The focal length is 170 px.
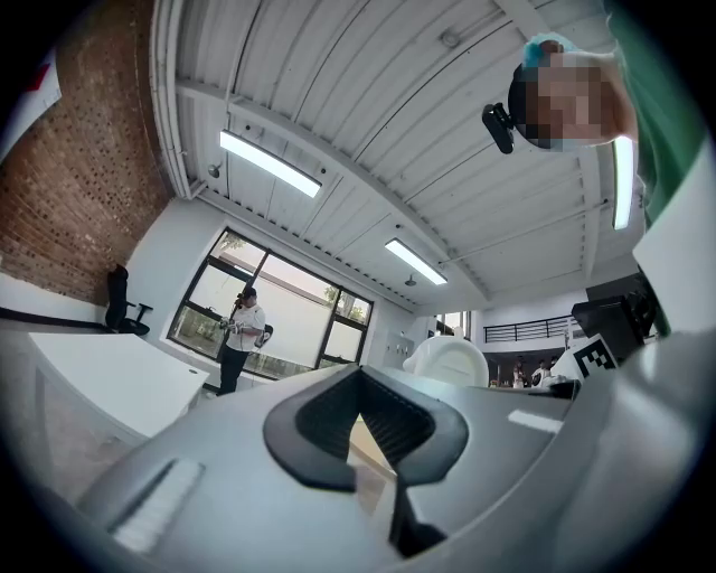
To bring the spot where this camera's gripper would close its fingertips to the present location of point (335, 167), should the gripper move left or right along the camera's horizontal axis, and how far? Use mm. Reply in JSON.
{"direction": "left", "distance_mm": 200}

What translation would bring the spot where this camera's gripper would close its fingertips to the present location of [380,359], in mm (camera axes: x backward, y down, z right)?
(-2825, 1358, 456)

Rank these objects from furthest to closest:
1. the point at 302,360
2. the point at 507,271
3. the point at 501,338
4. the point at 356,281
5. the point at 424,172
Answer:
the point at 501,338, the point at 356,281, the point at 302,360, the point at 507,271, the point at 424,172

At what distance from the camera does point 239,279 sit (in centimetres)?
258.1

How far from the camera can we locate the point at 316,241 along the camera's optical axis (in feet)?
9.60

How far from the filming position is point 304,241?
2.98m

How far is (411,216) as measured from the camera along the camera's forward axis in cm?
176.7

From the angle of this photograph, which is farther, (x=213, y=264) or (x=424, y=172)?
(x=213, y=264)

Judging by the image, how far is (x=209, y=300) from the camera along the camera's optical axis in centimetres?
225.4

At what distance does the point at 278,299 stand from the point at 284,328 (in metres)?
0.54

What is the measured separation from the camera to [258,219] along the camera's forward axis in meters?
2.57

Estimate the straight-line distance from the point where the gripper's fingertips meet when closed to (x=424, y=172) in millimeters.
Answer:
1824

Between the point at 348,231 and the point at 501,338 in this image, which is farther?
the point at 501,338

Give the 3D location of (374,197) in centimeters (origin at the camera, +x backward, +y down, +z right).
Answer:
(-160.1, -87.4, 18.8)

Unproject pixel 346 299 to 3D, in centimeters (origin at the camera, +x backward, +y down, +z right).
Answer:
(-364.8, 34.8, -20.7)

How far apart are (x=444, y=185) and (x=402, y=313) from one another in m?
3.25

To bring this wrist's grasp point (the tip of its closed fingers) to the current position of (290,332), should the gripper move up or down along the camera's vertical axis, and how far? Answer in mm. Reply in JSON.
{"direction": "down", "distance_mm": 851}

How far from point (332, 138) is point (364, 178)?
0.50m

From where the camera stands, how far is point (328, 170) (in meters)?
1.63

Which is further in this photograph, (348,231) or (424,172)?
(348,231)

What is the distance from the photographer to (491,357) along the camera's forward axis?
6.10m

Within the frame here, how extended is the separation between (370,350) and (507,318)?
22.569 feet

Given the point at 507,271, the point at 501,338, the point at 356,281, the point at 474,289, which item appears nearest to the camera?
the point at 507,271

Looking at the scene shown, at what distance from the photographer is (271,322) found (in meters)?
2.76

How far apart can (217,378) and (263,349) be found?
2.895 ft

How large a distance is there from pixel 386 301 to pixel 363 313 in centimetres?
63.9

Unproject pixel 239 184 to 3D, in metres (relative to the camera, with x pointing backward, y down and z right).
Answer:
(-2.003, -1.478, -1.718)
